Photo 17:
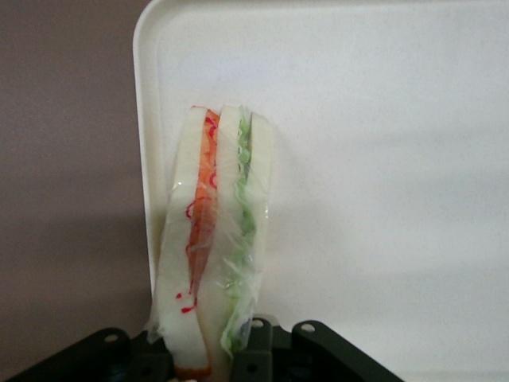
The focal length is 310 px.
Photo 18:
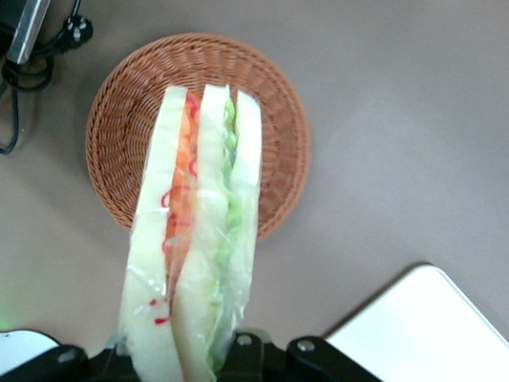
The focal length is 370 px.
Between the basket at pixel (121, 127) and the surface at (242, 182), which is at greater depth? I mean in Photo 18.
The basket at pixel (121, 127).
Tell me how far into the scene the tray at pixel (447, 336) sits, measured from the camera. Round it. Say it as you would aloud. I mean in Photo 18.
Sixty-one centimetres.
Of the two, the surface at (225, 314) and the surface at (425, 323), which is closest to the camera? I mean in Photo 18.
The surface at (225, 314).
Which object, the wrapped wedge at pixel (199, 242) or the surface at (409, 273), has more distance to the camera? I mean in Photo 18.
The surface at (409, 273).
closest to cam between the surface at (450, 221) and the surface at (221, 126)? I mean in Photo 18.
The surface at (221, 126).
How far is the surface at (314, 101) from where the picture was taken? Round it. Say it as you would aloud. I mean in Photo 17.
Nineteen centimetres.
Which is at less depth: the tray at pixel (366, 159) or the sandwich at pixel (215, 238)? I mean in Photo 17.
The sandwich.
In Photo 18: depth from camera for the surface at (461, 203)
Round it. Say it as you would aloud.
Fifty-six centimetres.
